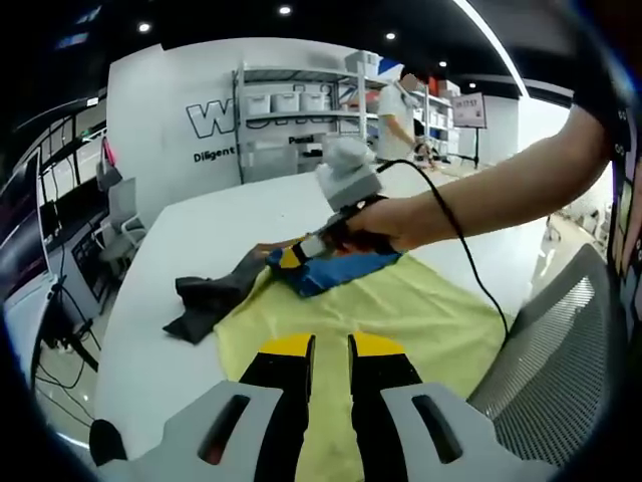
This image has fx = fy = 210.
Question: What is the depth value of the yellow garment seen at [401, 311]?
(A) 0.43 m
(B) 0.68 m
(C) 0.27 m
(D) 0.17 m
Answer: (C)

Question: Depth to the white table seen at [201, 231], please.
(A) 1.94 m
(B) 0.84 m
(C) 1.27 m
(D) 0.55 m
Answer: (D)

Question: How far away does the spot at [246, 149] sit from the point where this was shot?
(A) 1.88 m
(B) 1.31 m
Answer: (A)

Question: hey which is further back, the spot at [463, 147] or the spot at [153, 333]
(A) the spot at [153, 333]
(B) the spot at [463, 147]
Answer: (B)

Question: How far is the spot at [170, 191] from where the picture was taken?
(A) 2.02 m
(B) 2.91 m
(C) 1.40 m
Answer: (A)

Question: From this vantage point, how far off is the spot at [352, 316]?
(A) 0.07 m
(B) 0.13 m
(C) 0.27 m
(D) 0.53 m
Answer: (C)

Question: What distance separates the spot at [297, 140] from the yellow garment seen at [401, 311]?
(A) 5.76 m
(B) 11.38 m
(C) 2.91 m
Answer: (C)

